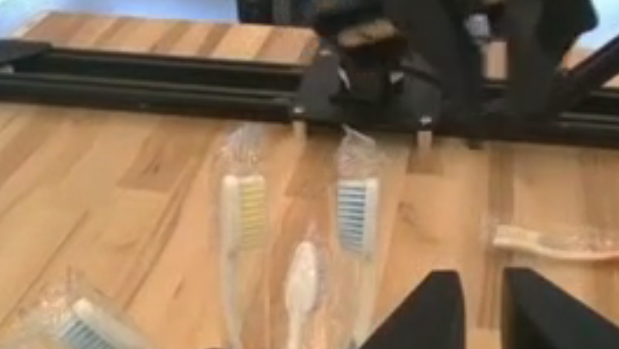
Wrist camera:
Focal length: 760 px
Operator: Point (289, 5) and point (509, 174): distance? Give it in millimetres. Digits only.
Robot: 1558
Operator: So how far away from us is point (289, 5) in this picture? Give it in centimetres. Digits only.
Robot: 207
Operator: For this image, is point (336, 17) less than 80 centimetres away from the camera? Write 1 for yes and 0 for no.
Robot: 1
